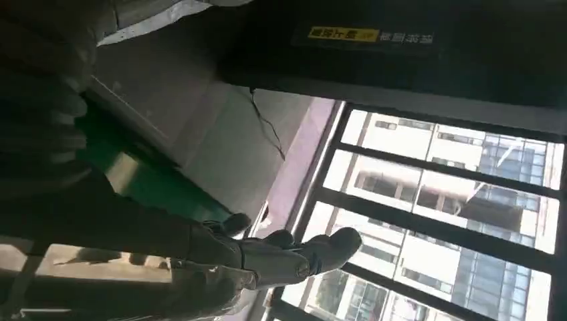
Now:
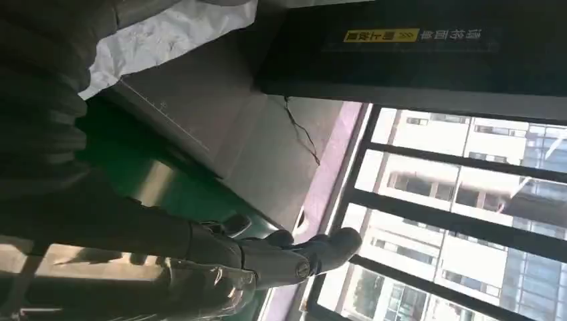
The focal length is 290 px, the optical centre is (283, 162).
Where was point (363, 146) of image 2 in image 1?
[333, 146]
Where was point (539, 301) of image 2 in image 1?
[486, 297]
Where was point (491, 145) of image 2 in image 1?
[451, 151]
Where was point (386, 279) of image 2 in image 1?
[350, 277]
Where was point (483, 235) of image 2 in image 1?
[440, 236]
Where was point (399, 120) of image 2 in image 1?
[369, 122]
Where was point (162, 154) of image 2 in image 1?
[115, 138]
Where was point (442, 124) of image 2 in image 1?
[409, 129]
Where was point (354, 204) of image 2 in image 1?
[322, 203]
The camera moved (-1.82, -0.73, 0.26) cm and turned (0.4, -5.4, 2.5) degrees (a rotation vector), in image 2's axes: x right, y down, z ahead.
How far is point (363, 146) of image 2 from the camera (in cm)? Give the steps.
Same point in image 1: (333, 146)
Lens distortion: small
Corrected for the turn = (333, 146) rotated by (-0.4, 5.4, -2.5) degrees = (361, 145)
Shift in x = 361 − 363 = -2 px, too small to triangulate
Depth ≈ 299.9 cm
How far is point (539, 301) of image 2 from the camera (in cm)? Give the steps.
Same point in image 1: (486, 297)
Lens distortion: small
Corrected for the turn = (486, 297) rotated by (-0.4, 5.4, -2.5) degrees = (537, 300)
Shift in x = 537 − 539 = -2 px, too small to triangulate
Depth ≈ 202.2 cm
